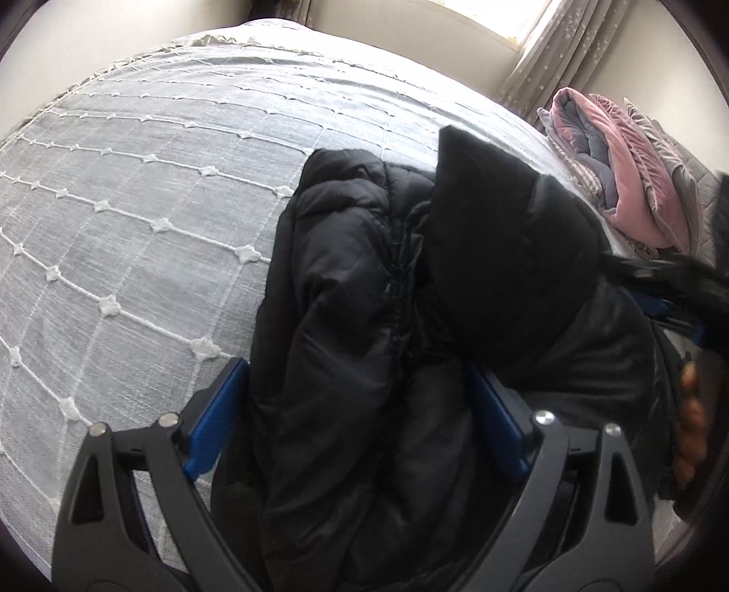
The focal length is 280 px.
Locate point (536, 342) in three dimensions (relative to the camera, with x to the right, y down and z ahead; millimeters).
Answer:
(88, 25, 113)

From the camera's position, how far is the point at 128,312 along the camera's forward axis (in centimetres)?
13.4

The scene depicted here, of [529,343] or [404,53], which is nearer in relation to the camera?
[529,343]

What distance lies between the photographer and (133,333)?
0.130 metres

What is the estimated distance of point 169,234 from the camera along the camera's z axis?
173 mm

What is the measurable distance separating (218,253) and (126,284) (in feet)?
0.236

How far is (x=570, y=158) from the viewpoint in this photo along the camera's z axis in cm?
77.8

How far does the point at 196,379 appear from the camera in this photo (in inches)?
5.17

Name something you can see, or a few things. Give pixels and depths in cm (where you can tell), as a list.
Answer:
- bed [151, 205]: 17.9 cm
- black jacket [365, 319]

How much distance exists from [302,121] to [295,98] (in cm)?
8.8

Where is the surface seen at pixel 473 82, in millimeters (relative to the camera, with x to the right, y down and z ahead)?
(927, -1627, 1588)

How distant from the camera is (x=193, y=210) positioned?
0.192 meters

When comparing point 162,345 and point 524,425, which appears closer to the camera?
point 524,425

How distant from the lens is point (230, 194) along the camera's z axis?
21.3cm

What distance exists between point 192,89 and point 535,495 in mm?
536

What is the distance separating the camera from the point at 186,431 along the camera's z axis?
2.52 inches

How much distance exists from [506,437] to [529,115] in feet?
7.893

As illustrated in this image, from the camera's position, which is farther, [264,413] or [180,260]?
[180,260]
